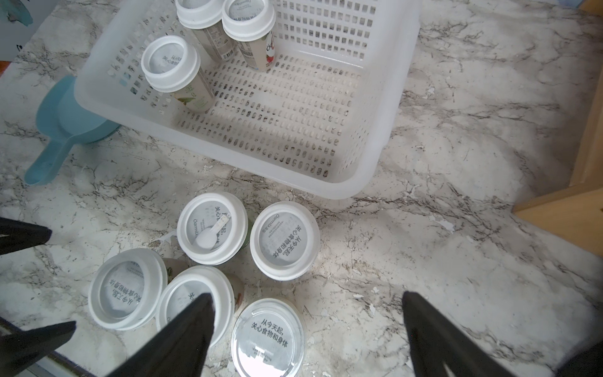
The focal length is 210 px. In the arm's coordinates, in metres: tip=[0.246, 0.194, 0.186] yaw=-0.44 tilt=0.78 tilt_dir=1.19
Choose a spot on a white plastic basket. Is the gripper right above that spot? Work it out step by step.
White plastic basket: at (298, 123)
Going straight down, the gripper lands at: (313, 277)
Error right in the image ≈ -0.020 m
Error up in the image ≈ 0.202 m
Image right, in the arm's axes = (cos(yaw), sin(yaw)) = (cos(-0.44), sin(-0.44)) = (0.905, -0.426)
Image up, in the arm's axes = (-sin(yaw), cos(yaw)) = (0.426, 0.905)
Move = error right · image right + error up · image up = -0.020 · (0.905, -0.426) + 0.202 · (0.426, 0.905) = (0.068, 0.191) m
Goal = tip + move = (0.246, 0.194) + (0.068, 0.191) = (0.314, 0.385) m
Length of the move = √(0.068² + 0.191²) = 0.203 m
Lined up (within 0.02 m)? 0.203 ≥ 0.02, so no
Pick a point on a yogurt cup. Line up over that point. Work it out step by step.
Yogurt cup: at (170, 64)
Going straight down, the gripper lands at: (313, 277)
Error right in the image ≈ -0.176 m
Error up in the image ≈ 0.237 m
Image right, in the arm's axes = (cos(yaw), sin(yaw)) = (cos(-0.44), sin(-0.44)) = (0.905, -0.426)
Image up, in the arm's axes = (-sin(yaw), cos(yaw)) = (0.426, 0.905)
Move = error right · image right + error up · image up = -0.176 · (0.905, -0.426) + 0.237 · (0.426, 0.905) = (-0.058, 0.289) m
Goal = tip + move = (0.246, 0.194) + (-0.058, 0.289) = (0.188, 0.483) m
Length of the move = √((-0.058)² + 0.289²) = 0.295 m
Lined up before moving (within 0.02 m)? 0.295 ≥ 0.02, so no
